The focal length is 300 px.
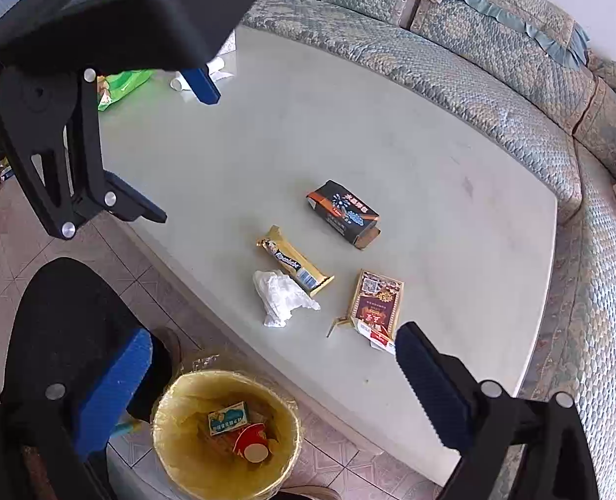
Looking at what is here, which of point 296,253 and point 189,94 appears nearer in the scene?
point 296,253

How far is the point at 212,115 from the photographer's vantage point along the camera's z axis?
1.754 feet

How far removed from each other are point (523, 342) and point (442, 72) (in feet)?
3.196

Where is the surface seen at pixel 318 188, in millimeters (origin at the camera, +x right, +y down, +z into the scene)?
(17, -96, 467)

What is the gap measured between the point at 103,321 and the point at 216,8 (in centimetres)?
44.2

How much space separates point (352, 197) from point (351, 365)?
229mm

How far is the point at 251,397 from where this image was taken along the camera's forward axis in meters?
0.643

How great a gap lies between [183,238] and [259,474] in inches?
18.04

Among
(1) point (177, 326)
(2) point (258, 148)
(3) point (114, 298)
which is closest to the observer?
(3) point (114, 298)

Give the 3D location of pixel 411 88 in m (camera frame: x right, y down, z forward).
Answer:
(0.361, -0.535, 0.874)

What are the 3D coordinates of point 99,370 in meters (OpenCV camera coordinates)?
(-0.064, 0.039, 0.073)

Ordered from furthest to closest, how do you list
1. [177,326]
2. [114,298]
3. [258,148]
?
[177,326]
[258,148]
[114,298]

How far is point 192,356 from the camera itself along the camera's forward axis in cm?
48.4

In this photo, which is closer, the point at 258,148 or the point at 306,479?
the point at 258,148

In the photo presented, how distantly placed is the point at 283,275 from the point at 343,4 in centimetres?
156.4

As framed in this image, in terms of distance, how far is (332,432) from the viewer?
69.3 cm

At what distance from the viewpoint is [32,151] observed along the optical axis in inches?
3.12

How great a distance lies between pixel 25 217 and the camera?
0.858 m

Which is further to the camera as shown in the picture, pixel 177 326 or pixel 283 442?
pixel 177 326

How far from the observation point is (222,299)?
0.363 m

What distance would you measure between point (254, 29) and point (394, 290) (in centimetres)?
91.5

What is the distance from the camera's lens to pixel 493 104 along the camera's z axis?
0.861 m

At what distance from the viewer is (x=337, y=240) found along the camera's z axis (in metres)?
0.424
